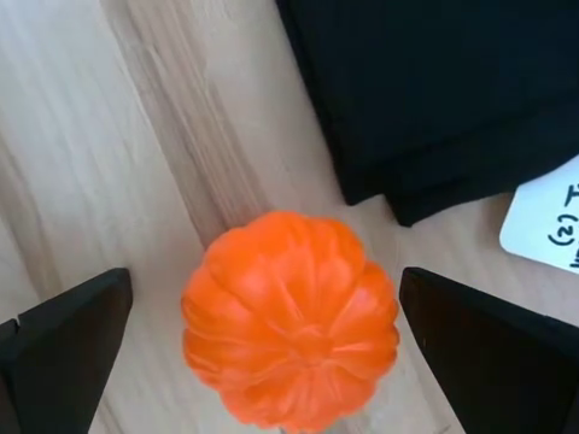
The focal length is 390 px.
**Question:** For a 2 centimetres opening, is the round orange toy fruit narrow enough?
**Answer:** nope

